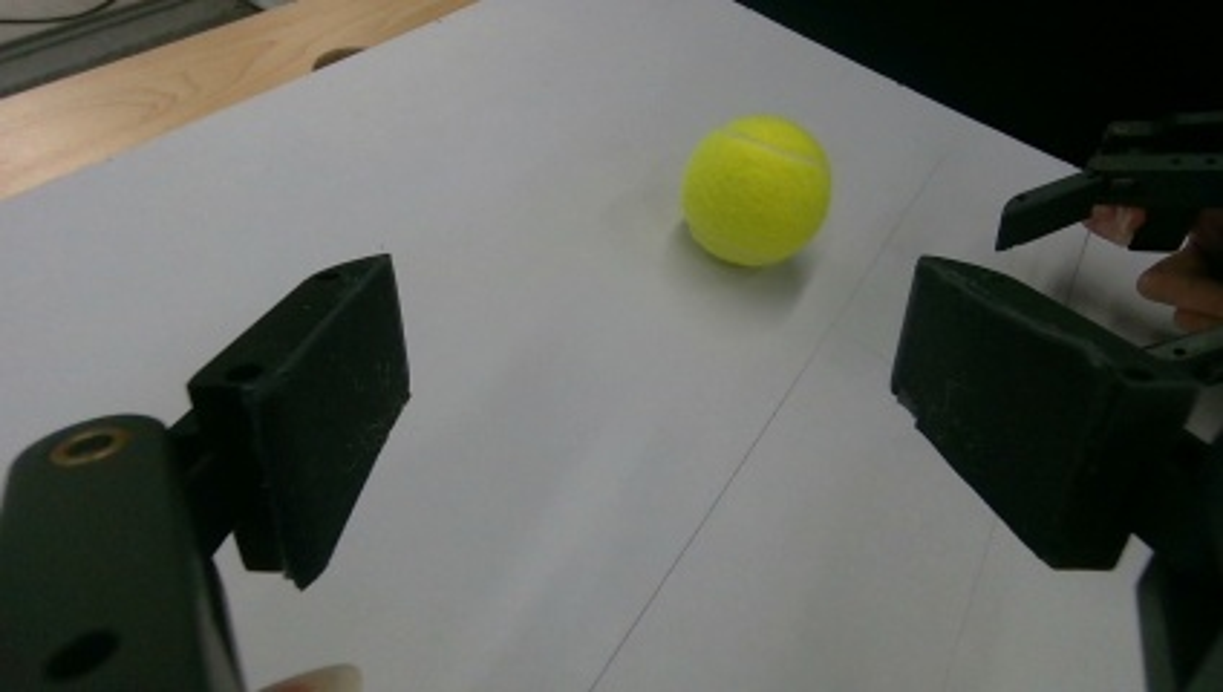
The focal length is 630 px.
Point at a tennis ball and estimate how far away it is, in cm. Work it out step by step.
Location: (757, 177)
Opposite edges: (682, 190), (829, 190)
Span in the image = 829 - 682 = 147 px
Real span ~ 6.2 cm
Distance from the camera = focal length * real span / span in the image = 630 * 6.2 / 147 = 26.6 cm
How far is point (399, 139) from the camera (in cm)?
31.8
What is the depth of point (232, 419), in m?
0.067
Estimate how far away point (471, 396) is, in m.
0.234
